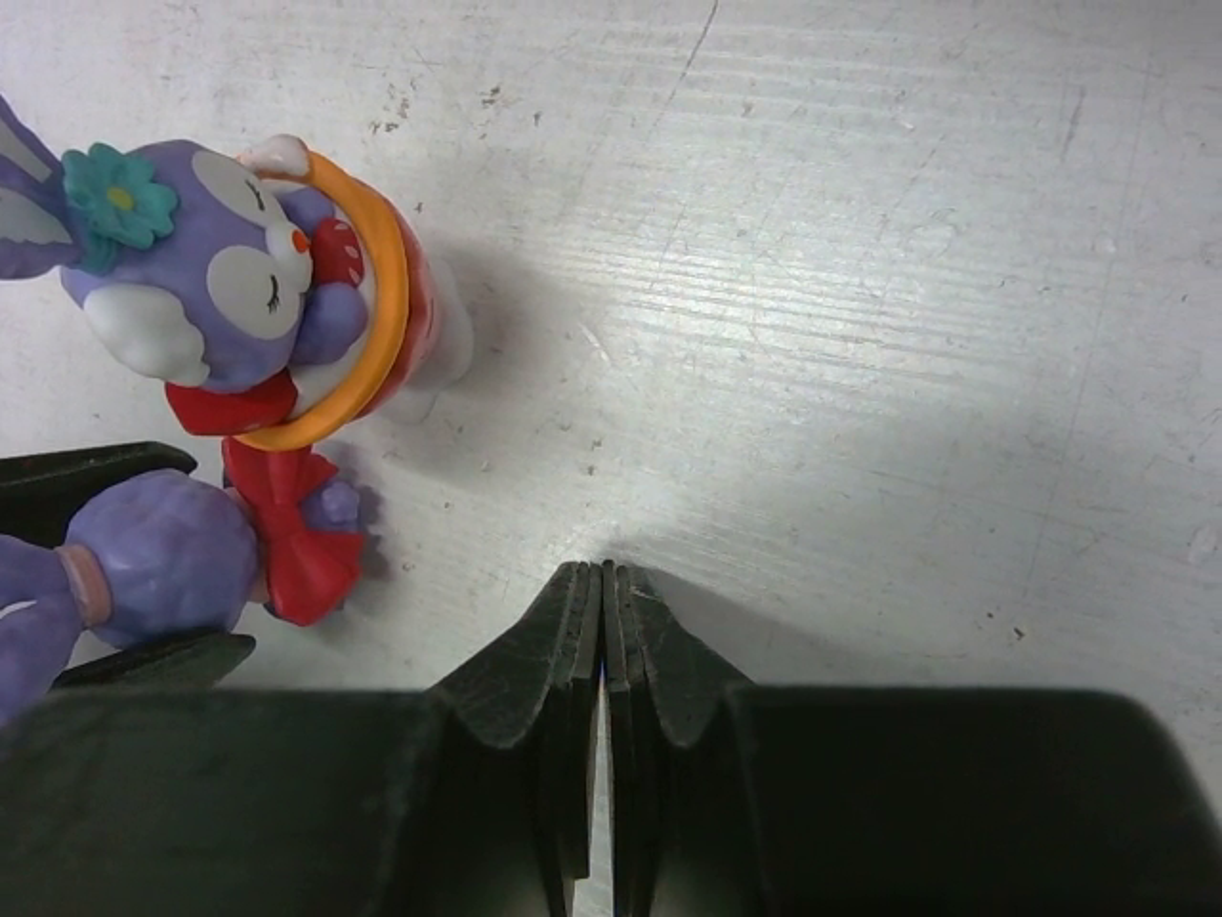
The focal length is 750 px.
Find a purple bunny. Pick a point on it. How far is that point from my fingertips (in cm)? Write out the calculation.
Where the fingertips would meet: pixel (592, 551), depth ≈ 14.9 cm
Purple bunny: pixel (159, 558), depth ≈ 13.3 cm
Forward = object depth - fingertip depth = 13.3 - 14.9 = -1.6 cm
Right of the fingertips ≈ -7.7 cm
Down from the fingertips ≈ 0.0 cm
Distance = sqrt(forward^2 + right^2 + down^2) = sqrt((-1.6)^2 + (-7.7)^2 + 0.0^2) = 7.9 cm
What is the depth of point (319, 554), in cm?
15.8
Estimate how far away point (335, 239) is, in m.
0.119
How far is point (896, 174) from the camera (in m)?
0.133
